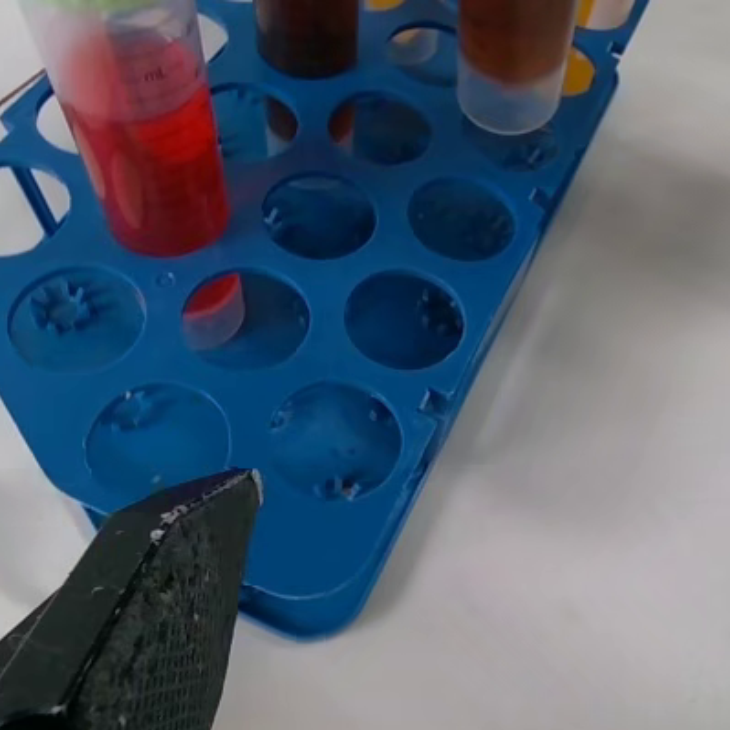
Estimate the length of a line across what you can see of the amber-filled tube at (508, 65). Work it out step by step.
Real size ≈ 2.7 cm
Edges: (460, 64), (564, 67)
Size in the image = sqrt((564 - 460)^2 + (67 - 64)^2) = 104 px
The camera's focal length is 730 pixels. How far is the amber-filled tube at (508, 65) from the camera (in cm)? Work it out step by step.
Depth = focal length * real size / size in the image = 730 * 2.7 / 104 = 19.0 cm
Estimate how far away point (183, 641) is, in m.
0.07
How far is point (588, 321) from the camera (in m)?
0.23
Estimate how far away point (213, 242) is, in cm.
17.0
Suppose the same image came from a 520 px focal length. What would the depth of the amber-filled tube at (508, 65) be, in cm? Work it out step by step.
Depth = focal length * real size / size in the image = 520 * 2.7 / 104 = 13.5 cm
